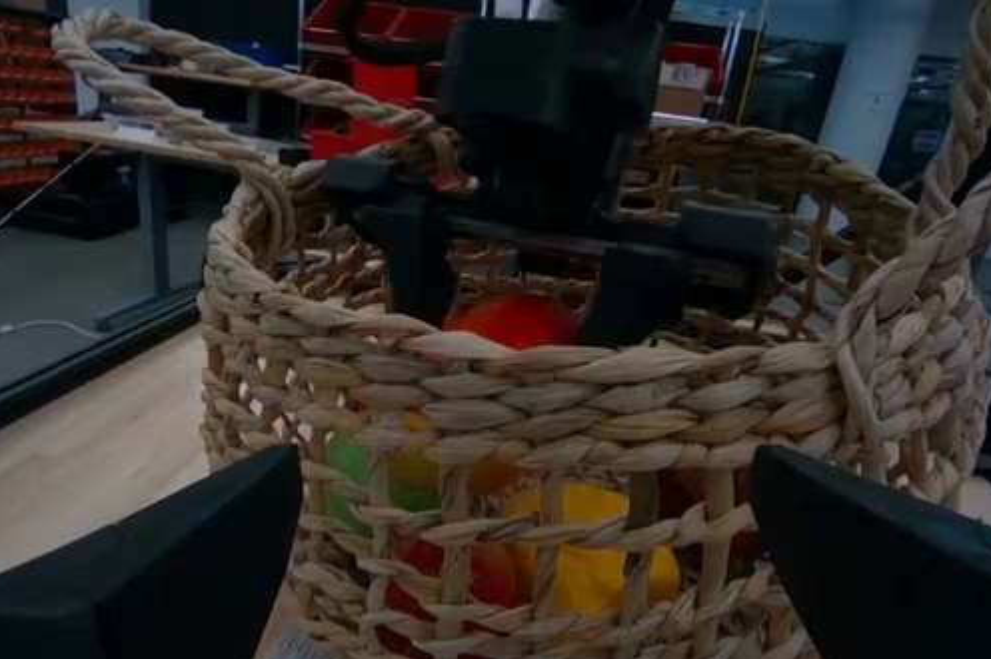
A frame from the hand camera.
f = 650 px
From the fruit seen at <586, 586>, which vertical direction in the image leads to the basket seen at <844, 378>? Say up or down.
up
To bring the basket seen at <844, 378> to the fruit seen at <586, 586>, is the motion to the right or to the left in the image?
left
